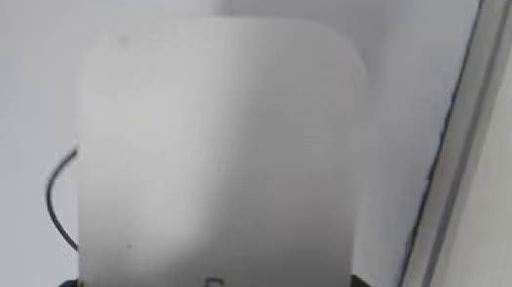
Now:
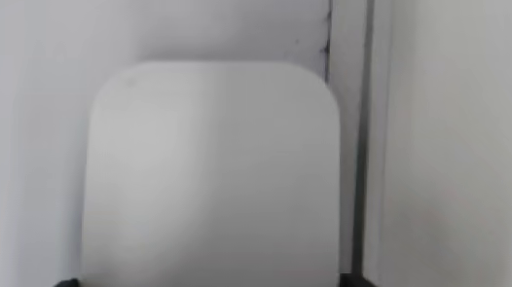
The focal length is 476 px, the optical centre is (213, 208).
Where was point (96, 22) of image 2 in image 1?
out of view
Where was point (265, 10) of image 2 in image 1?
out of view
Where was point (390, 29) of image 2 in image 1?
out of view
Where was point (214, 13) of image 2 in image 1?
out of view
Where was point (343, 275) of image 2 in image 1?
on the gripper
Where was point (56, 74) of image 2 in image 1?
out of view
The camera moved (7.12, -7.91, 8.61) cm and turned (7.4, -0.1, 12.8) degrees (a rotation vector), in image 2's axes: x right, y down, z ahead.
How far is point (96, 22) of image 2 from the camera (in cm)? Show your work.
Match in image 1: out of view, so can't triangulate
Depth by eye ≈ 15.2 cm
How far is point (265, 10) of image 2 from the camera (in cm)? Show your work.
Match in image 1: out of view, so can't triangulate
Depth by eye ≈ 14.6 cm
